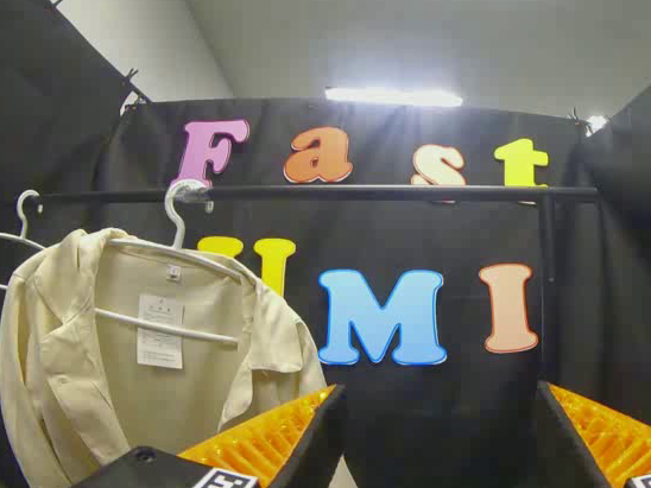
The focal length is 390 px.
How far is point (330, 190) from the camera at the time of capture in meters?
0.392

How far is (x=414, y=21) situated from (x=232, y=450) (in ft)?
8.484

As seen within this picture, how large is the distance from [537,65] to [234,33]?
7.187 ft

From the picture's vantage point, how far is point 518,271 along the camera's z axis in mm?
962

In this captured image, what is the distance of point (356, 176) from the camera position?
117.1 centimetres

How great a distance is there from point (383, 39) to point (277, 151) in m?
1.599

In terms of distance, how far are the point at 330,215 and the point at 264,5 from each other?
1925 millimetres

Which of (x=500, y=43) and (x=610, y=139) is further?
(x=500, y=43)

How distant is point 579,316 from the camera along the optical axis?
33.60 inches

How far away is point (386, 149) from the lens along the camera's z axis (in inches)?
46.78

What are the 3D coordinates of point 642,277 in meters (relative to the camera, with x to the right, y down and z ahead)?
(0.743, 0.104, 0.677)

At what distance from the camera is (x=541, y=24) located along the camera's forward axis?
172.7 centimetres

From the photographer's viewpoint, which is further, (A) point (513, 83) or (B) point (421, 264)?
(A) point (513, 83)

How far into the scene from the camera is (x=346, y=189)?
0.385 meters

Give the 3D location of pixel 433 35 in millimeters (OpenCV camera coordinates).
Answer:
(602, -1560, 2083)

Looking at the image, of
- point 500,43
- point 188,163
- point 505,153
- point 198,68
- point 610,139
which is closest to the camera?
point 610,139

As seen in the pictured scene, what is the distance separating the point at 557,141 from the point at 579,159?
10.5cm

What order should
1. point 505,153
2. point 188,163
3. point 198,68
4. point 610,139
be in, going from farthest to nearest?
point 198,68
point 188,163
point 505,153
point 610,139

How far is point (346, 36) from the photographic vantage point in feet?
7.334

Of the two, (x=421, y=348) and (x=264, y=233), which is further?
(x=264, y=233)

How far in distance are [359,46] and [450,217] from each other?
1932mm

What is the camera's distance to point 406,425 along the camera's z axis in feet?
2.999

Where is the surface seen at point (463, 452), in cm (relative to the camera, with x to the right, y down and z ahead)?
(33.1, 67.1, 86.6)
